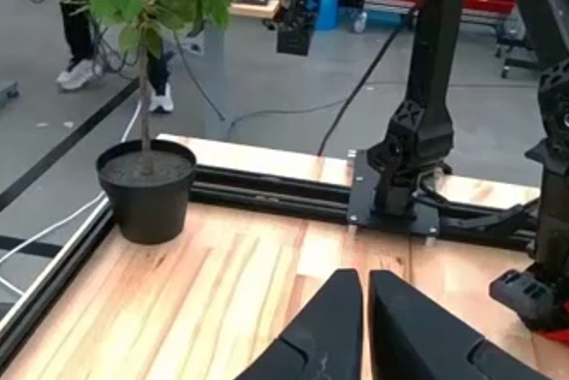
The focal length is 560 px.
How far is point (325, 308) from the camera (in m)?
0.086
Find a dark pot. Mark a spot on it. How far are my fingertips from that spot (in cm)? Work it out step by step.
Where the fingertips would meet: at (367, 300), depth ≈ 11.0 cm
Dark pot: at (148, 198), depth ≈ 65.7 cm
Forward = object depth − fingertip depth = 65.7 − 11.0 = 54.7 cm
Right of the fingertips ≈ -20.7 cm
Down from the fingertips ≈ -2.4 cm
Distance = √(forward² + right² + down²) = √(54.7² + (-20.7)² + (-2.4)²) = 58.5 cm
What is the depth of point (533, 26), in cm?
52.7
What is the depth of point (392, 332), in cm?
8.3
